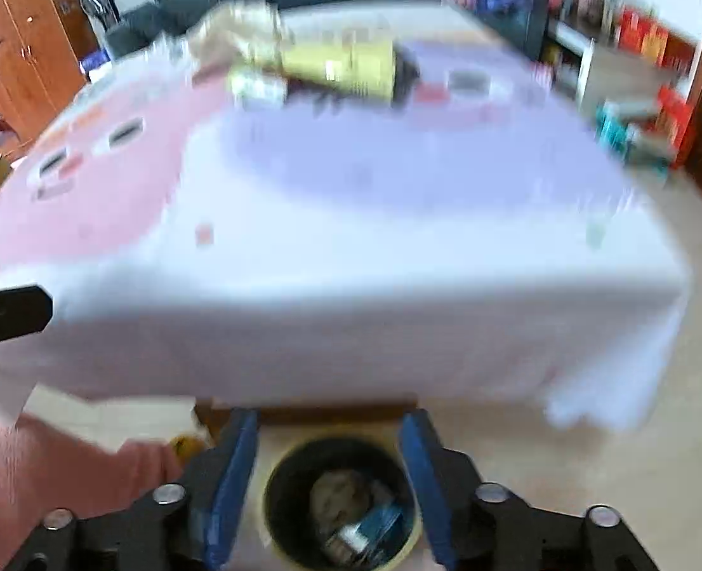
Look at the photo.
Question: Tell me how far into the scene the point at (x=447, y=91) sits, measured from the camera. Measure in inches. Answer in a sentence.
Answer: The distance between the lens and the point at (x=447, y=91) is 12.1 inches.

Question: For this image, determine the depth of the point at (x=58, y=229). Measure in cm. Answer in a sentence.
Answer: Measured from the camera, the point at (x=58, y=229) is 23.2 centimeters away.

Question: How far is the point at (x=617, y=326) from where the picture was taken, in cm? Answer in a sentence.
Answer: The range from the camera to the point at (x=617, y=326) is 20.9 centimeters.

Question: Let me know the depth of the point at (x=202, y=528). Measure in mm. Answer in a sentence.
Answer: Looking through the camera, the point at (x=202, y=528) is about 65 millimeters away.

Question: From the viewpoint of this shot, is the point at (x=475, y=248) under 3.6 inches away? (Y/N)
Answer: N

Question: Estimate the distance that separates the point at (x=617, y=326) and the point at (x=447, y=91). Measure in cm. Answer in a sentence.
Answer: The actual distance between the point at (x=617, y=326) and the point at (x=447, y=91) is close to 23.4 centimeters.

